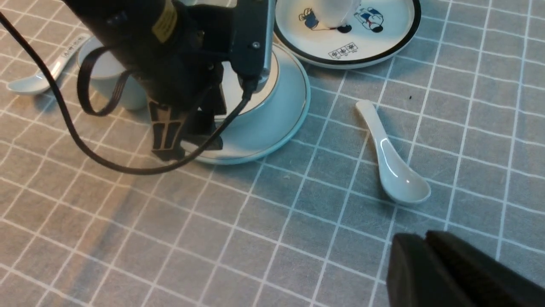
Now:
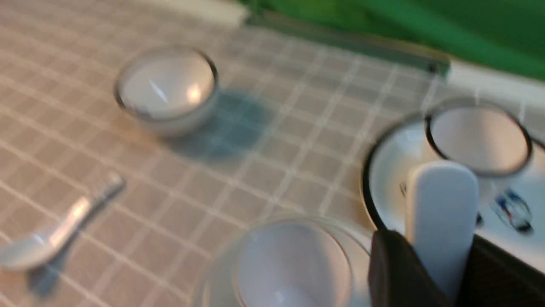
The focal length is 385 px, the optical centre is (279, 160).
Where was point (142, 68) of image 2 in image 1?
out of view
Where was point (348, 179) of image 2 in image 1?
hidden
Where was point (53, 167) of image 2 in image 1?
[33, 37]
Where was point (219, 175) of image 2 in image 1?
hidden
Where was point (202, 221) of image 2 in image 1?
hidden
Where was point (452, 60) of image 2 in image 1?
out of view
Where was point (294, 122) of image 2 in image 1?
out of view
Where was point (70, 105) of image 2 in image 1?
out of view
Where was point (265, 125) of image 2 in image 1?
out of view
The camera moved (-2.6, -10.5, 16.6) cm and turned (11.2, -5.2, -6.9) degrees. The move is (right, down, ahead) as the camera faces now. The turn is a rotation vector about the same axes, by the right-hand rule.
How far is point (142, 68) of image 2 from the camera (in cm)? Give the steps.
Match in image 1: out of view, so can't triangulate
Depth ~ 44.6 cm
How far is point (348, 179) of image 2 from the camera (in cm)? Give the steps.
Match in image 1: hidden, so can't triangulate
Depth ~ 38.8 cm
